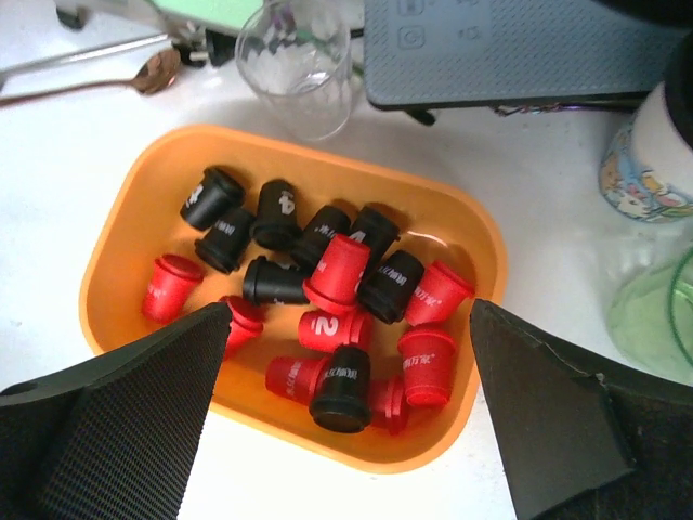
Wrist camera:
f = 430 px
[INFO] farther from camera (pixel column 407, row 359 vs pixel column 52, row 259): pixel column 52, row 259
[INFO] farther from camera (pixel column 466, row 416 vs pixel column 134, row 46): pixel column 134, row 46
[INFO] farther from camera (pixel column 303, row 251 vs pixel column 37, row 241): pixel column 37, row 241
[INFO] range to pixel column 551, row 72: 267 mm
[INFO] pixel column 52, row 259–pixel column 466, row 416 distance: 335 mm
